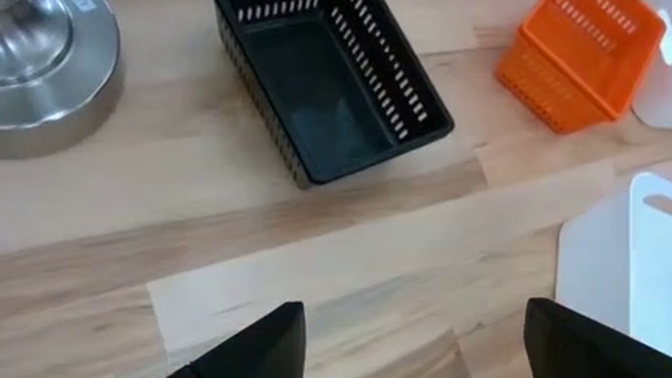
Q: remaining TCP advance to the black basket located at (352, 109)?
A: 29 centimeters.
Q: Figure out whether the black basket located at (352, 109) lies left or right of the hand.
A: I'd say left.
